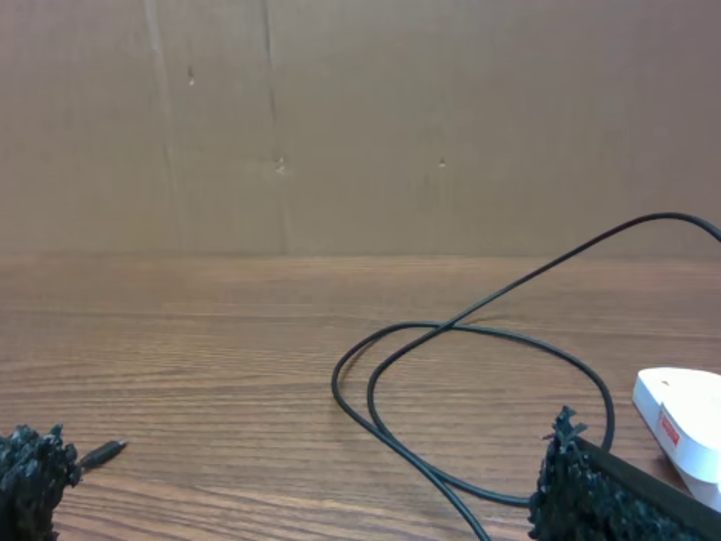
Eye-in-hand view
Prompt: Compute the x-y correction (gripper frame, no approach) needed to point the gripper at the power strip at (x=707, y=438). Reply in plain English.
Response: It's 8.3 inches to the right and 4.6 inches down in the gripper's frame.

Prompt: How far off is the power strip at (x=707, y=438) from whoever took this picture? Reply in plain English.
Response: Its depth is about 10.2 inches.

